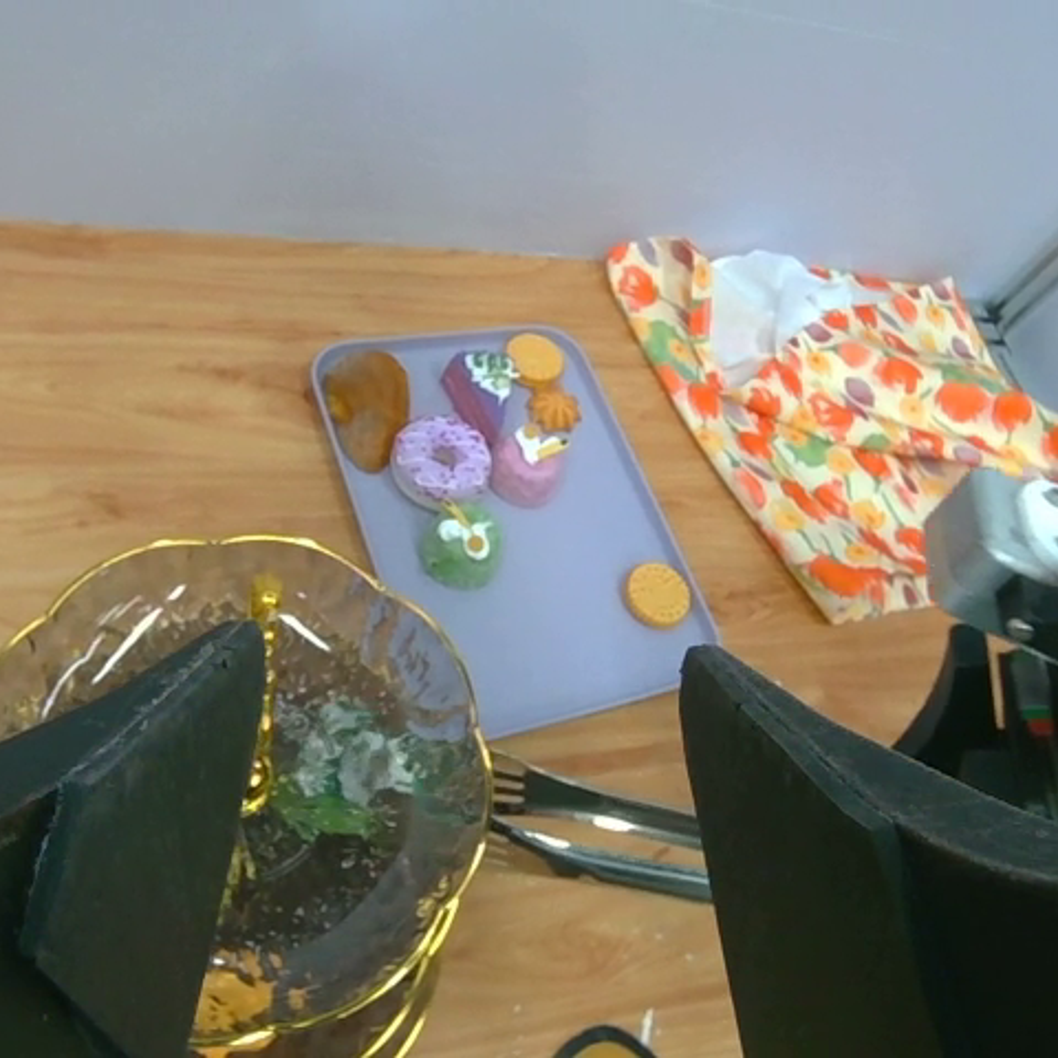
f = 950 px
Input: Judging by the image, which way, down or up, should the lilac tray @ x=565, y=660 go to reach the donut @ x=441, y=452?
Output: Up.
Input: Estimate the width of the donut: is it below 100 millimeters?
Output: Yes.
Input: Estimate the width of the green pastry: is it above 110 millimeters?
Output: No.
